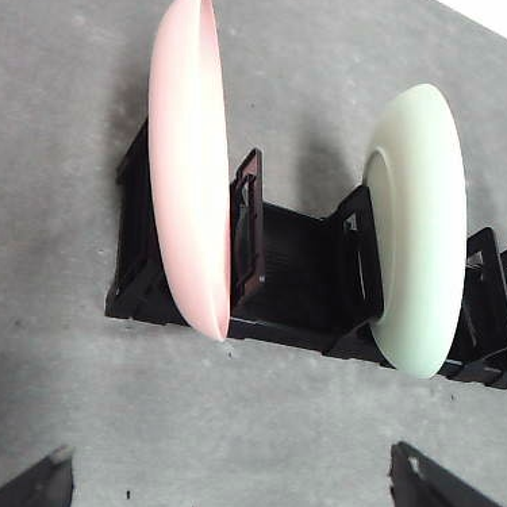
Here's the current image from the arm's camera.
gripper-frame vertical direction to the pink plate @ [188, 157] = up
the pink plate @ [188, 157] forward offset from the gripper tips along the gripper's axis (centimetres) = 18.3
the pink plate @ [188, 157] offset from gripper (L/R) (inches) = 0.8 to the left
